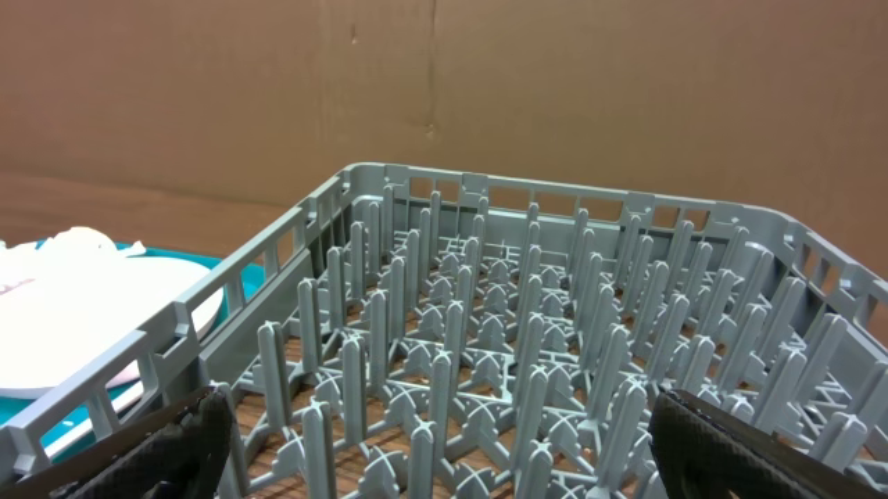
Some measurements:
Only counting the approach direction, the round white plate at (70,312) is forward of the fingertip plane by 253 millimeters.
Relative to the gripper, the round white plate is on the left.
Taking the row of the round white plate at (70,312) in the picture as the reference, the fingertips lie below it.
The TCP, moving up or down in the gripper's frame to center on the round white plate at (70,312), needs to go 140 millimeters down.
